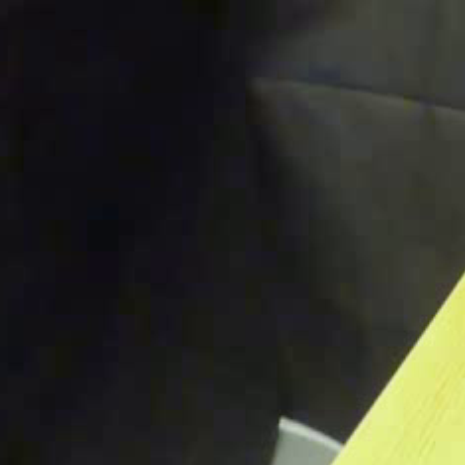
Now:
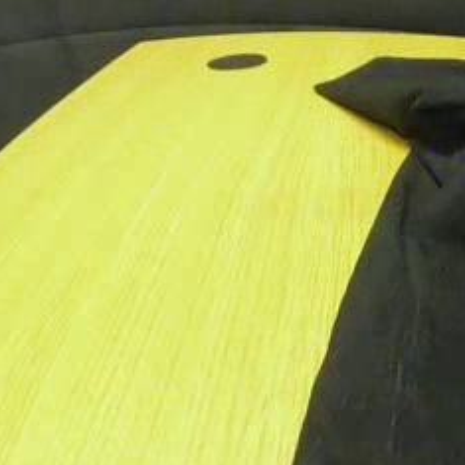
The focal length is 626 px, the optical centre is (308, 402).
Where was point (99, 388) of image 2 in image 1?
out of view
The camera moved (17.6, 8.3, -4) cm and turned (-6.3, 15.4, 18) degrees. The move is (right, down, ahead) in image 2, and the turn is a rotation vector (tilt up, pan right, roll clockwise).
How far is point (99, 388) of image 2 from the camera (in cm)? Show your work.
In image 1: out of view, so can't triangulate
Estimated depth ≈ 20.3 cm
